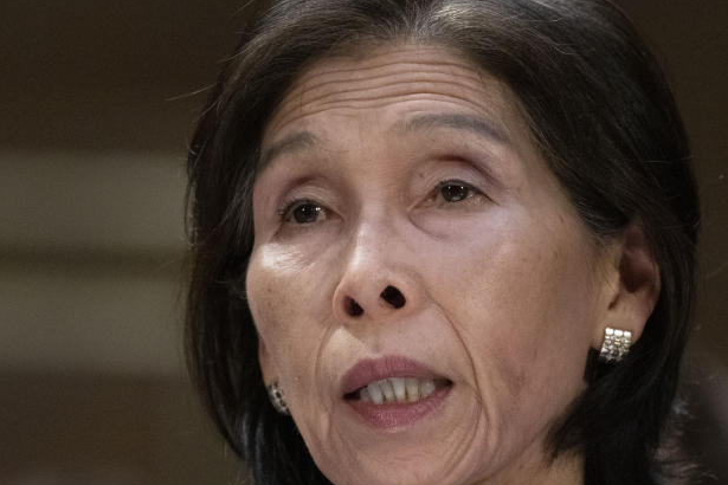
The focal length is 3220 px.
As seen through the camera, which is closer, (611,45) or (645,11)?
(611,45)

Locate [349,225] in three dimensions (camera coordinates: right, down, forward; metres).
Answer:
(-0.02, -0.02, 4.07)

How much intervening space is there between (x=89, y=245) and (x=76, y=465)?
0.58 meters

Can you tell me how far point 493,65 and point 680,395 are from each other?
0.91 metres

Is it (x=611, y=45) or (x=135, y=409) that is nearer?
(x=611, y=45)

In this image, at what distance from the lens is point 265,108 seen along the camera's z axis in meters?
4.30

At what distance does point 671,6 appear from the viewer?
8.51m

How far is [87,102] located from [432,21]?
432cm

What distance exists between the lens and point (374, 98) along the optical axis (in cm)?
407

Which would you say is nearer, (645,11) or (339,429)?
(339,429)

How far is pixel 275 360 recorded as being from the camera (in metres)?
4.22

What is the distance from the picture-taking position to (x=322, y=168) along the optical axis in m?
4.12

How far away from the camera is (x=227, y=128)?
436 cm

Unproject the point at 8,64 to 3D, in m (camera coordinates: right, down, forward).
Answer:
(-0.93, -0.47, 8.46)

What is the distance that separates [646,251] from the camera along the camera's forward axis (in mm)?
4304

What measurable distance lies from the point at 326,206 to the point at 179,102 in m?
4.36

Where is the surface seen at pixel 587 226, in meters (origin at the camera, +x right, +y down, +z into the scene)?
(0.29, -0.02, 4.13)

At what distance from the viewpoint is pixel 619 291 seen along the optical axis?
4.30 m

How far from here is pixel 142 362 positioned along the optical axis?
8.12 m

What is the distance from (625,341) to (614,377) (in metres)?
0.05

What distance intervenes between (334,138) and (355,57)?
0.16 m
